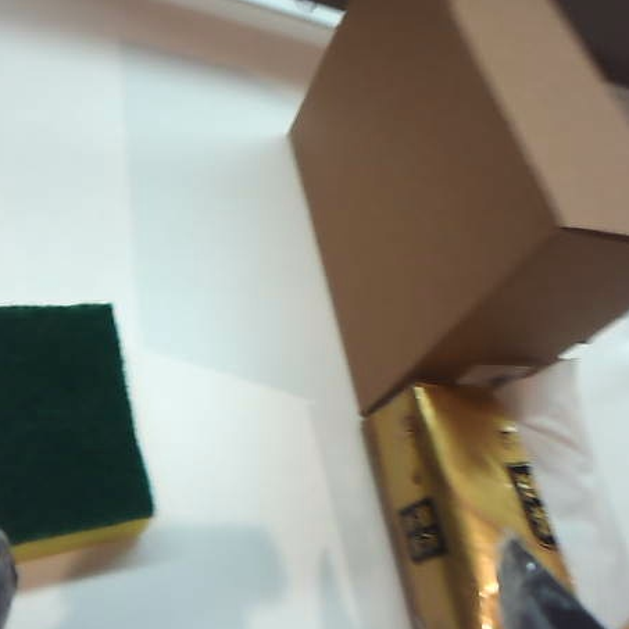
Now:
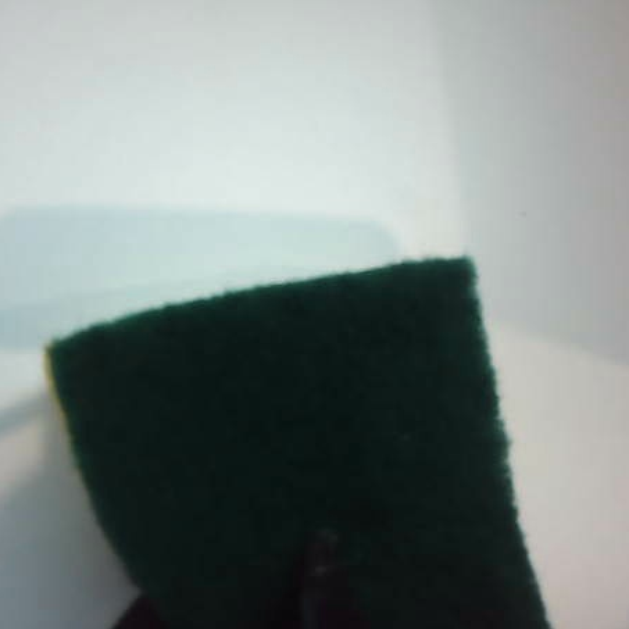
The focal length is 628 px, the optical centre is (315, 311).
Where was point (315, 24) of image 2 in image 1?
[68, 241]
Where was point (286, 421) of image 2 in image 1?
[20, 354]
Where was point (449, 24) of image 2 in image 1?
[132, 242]
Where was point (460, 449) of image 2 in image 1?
[92, 372]
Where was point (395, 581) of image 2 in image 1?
[59, 412]
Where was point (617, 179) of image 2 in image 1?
[212, 302]
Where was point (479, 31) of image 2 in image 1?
[147, 245]
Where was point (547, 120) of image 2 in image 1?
[178, 278]
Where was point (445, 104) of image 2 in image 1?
[126, 271]
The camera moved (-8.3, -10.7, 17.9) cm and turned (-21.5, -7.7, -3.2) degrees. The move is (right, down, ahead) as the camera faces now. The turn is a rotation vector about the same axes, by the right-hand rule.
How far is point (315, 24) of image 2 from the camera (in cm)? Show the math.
Same point in image 1: (68, 241)
Lens distortion: small
With the camera's turn undone = (68, 241) rotated by (21.5, 7.7, 3.2) degrees = (149, -25)
Disparity in x = 149 - 315 = -166 px
Pixels from centre = 149 - 315 = -166 px
Depth = (focal length · move right - pixels from centre · move ahead) / disparity = (628 · (-8.3) - (-166) · 17.9) / (-166) = (-5212.4 - (-2971.4)) / (-166) = -2241 / (-166) = 13.5 cm
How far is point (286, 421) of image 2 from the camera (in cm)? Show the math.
Same point in image 1: (20, 354)
Lens distortion: small
With the camera's turn undone = (20, 354) rotated by (21.5, 7.7, 3.2) degrees = (111, 101)
Disparity in y = 101 - 421 = -320 px
Pixels from centre = 101 - 311 = -210 px
Depth = (focal length · move down - pixels from centre · move ahead) / disparity = (628 · (-10.7) - (-210) · 17.9) / (-320) = (-6719.6 - (-3759)) / (-320) = -2960.6 / (-320) = 9.3 cm
